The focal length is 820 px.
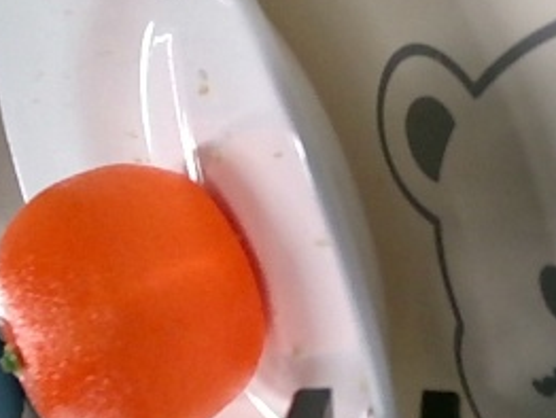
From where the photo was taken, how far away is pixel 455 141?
14.5 centimetres

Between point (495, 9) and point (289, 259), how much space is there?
0.327 ft

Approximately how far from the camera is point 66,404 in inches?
8.32

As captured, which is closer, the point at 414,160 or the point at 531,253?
the point at 531,253

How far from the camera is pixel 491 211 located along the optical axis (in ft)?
0.466

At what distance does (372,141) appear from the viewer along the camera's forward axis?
0.555 feet

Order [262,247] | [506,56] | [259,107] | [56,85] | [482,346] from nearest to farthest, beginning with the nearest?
[506,56]
[482,346]
[259,107]
[262,247]
[56,85]

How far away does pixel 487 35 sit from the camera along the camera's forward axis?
0.129 meters

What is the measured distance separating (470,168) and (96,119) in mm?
160

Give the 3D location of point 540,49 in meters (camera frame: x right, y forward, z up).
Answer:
(0.040, 0.120, 0.024)

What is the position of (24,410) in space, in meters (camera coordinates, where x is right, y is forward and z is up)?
(-0.233, 0.844, -0.188)

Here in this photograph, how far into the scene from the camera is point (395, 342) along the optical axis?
0.186 meters

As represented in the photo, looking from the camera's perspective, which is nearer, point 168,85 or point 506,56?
point 506,56

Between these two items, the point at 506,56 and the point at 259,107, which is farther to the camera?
the point at 259,107

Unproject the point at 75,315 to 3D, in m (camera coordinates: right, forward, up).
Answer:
(-0.046, 0.205, -0.024)

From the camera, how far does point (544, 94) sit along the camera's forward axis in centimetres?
12.2

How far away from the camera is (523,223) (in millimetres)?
136

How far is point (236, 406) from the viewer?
0.855 feet

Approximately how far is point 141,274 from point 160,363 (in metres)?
0.022

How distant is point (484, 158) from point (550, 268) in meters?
0.022

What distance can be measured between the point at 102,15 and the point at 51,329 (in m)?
0.091

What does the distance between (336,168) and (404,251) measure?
3.3 cm

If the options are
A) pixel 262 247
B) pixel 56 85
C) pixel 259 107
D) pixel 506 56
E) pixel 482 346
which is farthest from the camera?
pixel 56 85
